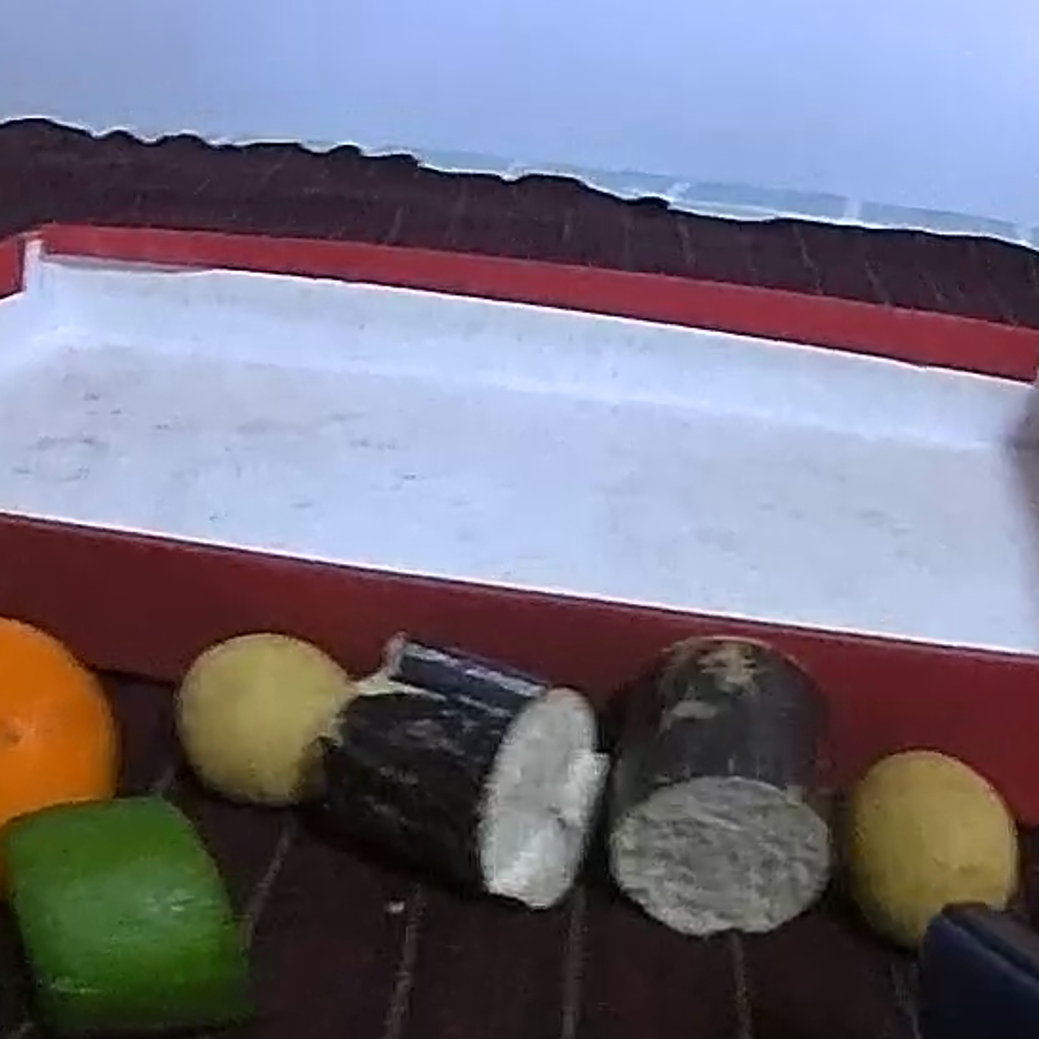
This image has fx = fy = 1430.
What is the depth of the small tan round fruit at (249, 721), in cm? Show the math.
Physical span ≈ 2.8 cm
Edge pixels: (219, 794), (287, 635)
Span in the image = sqrt((287 - 219)^2 + (794 - 635)^2) = 173 px
Distance = focal length * physical span / span in the image = 1430 * 2.8 / 173 = 23.1 cm
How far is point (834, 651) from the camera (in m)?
0.217
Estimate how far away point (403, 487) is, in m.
0.344
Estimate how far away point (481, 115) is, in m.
1.033
